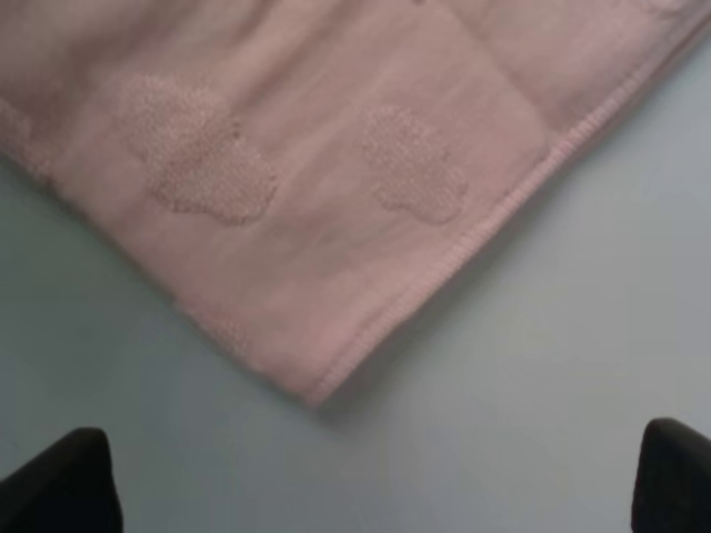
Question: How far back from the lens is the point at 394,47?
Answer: In this image, the depth of the point at 394,47 is roughly 0.184 m.

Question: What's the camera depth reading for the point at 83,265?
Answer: The z-distance from the camera to the point at 83,265 is 0.198 m.

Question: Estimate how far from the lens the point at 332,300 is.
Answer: The estimated depth of the point at 332,300 from the camera is 0.197 m.

